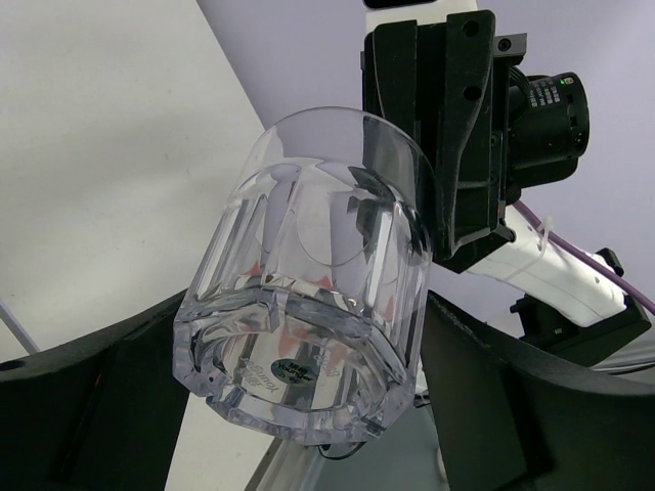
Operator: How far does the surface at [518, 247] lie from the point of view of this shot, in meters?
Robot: 0.340 m
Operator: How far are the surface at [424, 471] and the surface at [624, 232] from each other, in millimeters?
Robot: 603 mm
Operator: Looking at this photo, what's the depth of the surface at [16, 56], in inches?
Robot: 16.4 in
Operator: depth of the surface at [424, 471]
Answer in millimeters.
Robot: 830 mm
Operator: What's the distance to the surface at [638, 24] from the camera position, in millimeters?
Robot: 588 mm
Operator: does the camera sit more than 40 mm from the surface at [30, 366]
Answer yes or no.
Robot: Yes
